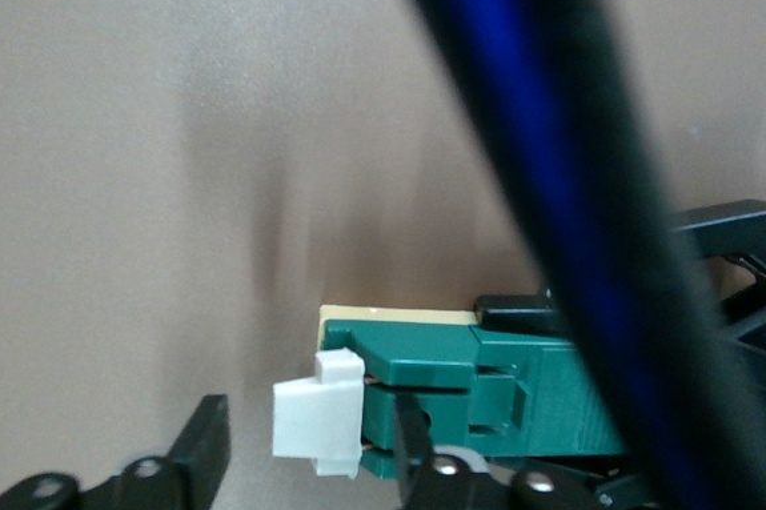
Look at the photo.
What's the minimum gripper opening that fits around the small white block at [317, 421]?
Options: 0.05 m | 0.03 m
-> 0.03 m
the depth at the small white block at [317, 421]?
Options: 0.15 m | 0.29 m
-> 0.15 m
